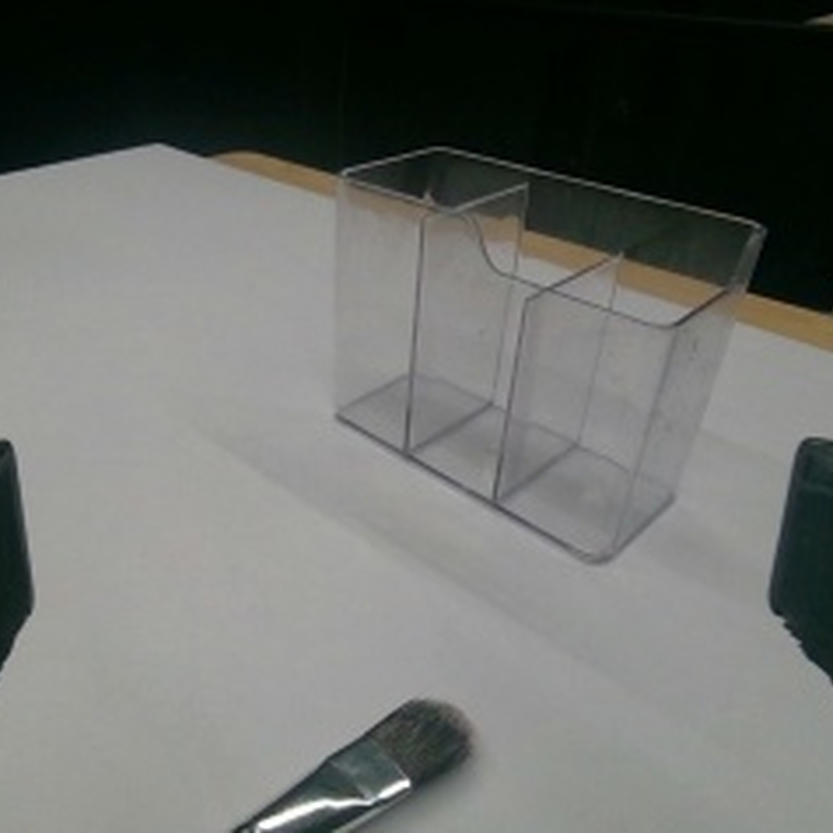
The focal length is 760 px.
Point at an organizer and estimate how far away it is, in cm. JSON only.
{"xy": [474, 362], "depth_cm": 25.0}
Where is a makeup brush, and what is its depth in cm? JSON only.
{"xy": [414, 747], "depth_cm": 18.3}
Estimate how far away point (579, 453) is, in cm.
23.4
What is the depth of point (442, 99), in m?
1.559
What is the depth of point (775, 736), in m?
0.195
